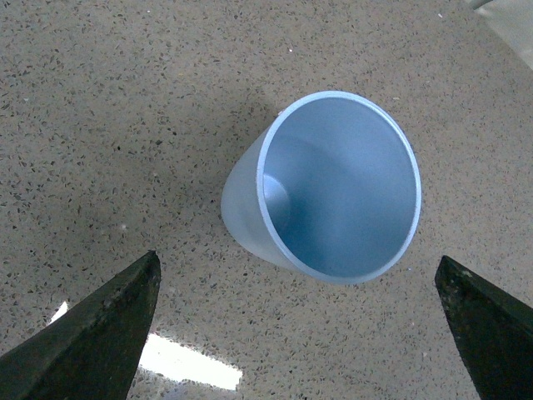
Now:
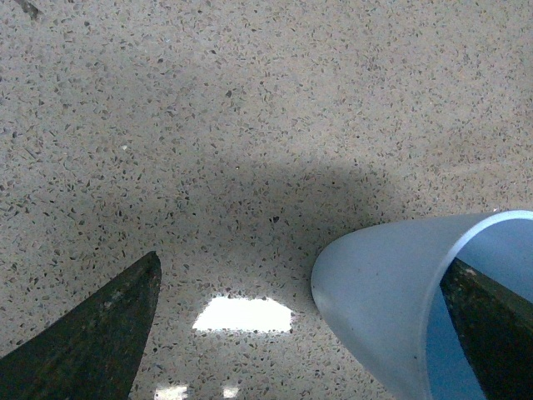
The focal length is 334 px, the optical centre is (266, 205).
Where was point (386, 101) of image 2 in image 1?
hidden
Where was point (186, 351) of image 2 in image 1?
out of view
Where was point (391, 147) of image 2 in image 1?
hidden
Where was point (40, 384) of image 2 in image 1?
on the gripper
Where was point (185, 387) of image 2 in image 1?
out of view
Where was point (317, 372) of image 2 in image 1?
out of view
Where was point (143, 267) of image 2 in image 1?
on the gripper
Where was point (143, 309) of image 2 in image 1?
on the gripper
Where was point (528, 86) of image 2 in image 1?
out of view
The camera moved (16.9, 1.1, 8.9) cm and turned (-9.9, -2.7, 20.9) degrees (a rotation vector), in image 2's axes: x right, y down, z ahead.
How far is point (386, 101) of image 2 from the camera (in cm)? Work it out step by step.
In image 1: hidden, so can't triangulate
Depth ≈ 21.6 cm
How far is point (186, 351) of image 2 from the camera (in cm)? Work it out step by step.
In image 1: out of view, so can't triangulate
Depth ≈ 16.9 cm
